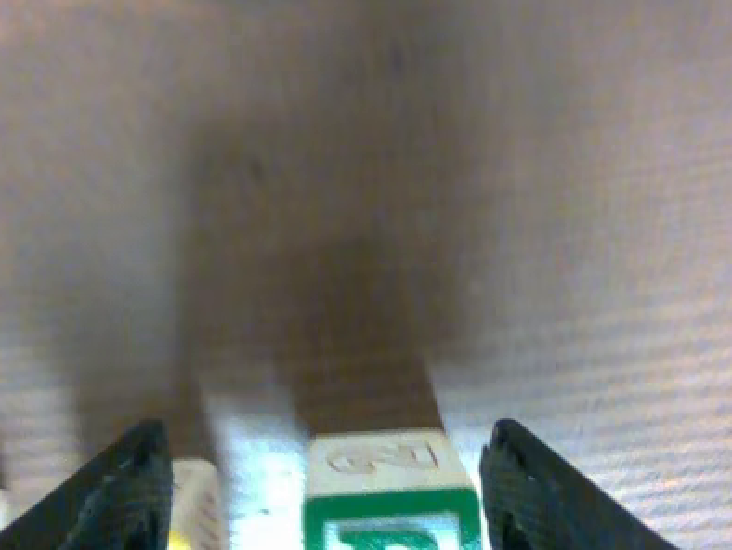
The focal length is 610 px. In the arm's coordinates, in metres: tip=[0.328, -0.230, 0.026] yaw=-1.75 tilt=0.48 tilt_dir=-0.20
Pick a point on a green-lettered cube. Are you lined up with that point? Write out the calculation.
Green-lettered cube: pixel (394, 523)
Going straight down, the gripper lands at: (315, 401)
Gap right in the picture ≈ 0.013 m
Gap up in the picture ≈ -0.013 m
Picture right, in the arm's axes = (cos(yaw), sin(yaw)) = (cos(-1.75), sin(-1.75)) = (-0.178, -0.984)
Picture up, in the arm's axes = (-sin(yaw), cos(yaw)) = (0.984, -0.178)
Move = gap right · picture right + gap up · picture up = 0.013 · (-0.178, -0.984) + (-0.013) · (0.984, -0.178) = (-0.015, -0.010) m
Goal = tip + move = (0.328, -0.230) + (-0.015, -0.010) = (0.313, -0.240) m
Distance to move = √((-0.015)² + (-0.010)²) = 0.018 m
Lined up (within 0.02 m)? 0.018 < 0.02, so yes
